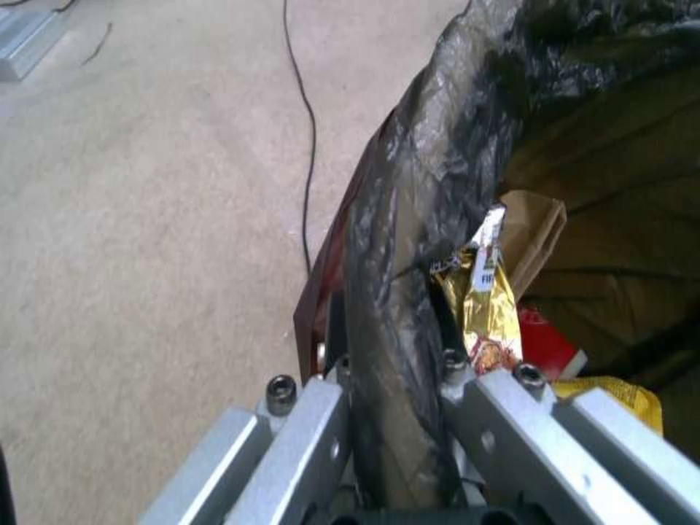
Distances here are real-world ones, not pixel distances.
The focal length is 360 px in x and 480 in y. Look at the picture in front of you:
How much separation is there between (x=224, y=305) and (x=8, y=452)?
0.280 m

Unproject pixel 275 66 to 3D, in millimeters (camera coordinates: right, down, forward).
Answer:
(-189, -385, 915)

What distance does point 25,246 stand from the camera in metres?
0.591

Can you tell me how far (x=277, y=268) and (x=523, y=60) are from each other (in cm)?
48.0

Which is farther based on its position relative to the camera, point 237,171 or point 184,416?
point 237,171

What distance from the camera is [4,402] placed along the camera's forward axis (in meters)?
0.454

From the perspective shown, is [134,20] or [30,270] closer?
[30,270]

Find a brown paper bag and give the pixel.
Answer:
(534, 226)

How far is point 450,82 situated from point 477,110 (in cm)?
1.2

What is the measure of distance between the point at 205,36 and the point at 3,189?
56.0cm

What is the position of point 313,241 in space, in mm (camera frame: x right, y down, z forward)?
(-59, -29, 598)

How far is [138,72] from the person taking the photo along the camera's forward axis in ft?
2.907

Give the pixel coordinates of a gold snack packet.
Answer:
(480,305)

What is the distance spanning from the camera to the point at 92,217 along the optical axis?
2.052ft

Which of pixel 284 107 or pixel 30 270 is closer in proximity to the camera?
pixel 30 270

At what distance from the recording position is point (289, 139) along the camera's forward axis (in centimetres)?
75.2

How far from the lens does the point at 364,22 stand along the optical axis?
1.069 metres

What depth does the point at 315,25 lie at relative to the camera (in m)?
1.046

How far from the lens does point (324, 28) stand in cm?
104.3
